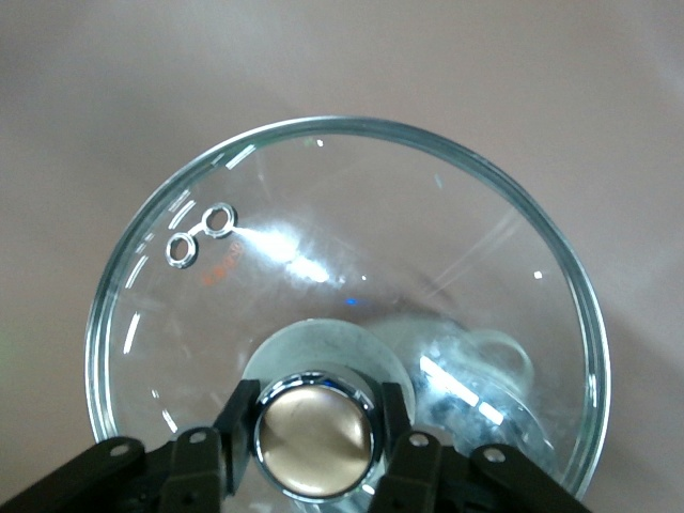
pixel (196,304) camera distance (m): 0.20
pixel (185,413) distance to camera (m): 0.20
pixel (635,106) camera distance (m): 0.42
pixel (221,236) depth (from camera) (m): 0.19
